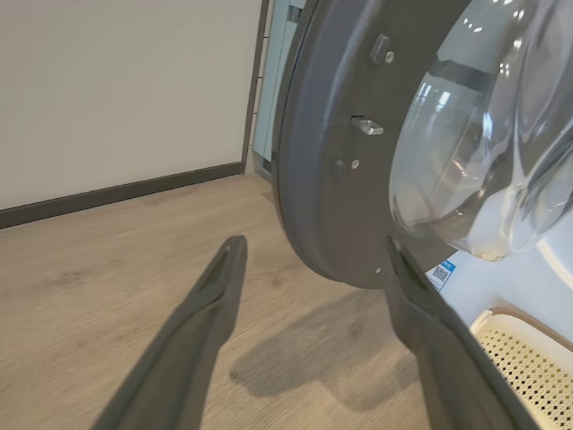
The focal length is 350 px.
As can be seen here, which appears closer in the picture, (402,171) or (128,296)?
(402,171)

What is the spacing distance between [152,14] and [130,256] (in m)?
0.52

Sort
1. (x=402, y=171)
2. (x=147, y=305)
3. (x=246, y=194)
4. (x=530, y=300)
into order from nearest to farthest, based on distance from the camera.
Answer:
(x=402, y=171), (x=530, y=300), (x=147, y=305), (x=246, y=194)

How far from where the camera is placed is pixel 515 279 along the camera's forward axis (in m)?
0.58

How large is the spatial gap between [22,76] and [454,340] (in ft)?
2.80

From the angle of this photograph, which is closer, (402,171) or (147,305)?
(402,171)

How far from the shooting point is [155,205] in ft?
3.07

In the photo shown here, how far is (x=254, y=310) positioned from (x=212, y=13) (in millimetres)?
672

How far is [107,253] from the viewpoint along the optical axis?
770mm

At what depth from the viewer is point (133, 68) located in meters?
0.77

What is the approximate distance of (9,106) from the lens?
2.232 ft

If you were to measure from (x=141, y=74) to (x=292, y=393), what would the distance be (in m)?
0.72

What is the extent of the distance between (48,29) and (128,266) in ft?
1.58

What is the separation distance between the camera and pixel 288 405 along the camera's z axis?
1.836 feet

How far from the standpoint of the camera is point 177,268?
0.77 m

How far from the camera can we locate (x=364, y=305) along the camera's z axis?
2.486ft

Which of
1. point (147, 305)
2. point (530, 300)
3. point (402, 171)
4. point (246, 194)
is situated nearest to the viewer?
point (402, 171)

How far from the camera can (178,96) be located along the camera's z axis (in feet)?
2.82

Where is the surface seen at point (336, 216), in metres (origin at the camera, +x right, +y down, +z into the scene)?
(0.041, 0.001, 0.280)

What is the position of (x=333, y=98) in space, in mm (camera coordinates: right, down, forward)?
(30, -72, 211)

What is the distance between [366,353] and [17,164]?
811mm

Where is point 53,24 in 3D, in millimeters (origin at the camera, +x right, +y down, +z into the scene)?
(-435, -355, 644)

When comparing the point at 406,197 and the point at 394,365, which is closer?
the point at 406,197
